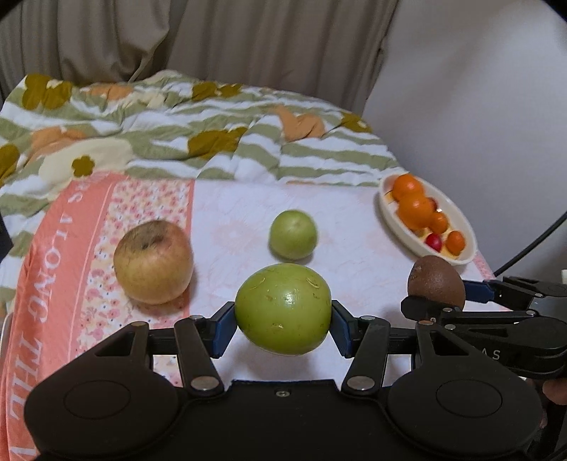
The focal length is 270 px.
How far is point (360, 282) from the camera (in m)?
0.292
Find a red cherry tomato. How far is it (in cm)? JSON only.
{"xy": [434, 240], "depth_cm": 33.3}
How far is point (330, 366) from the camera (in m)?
0.221
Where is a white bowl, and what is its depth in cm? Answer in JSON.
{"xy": [457, 221], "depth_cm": 40.7}
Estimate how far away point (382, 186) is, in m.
0.371
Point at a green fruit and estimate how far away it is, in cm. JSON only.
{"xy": [282, 306], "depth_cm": 12.3}
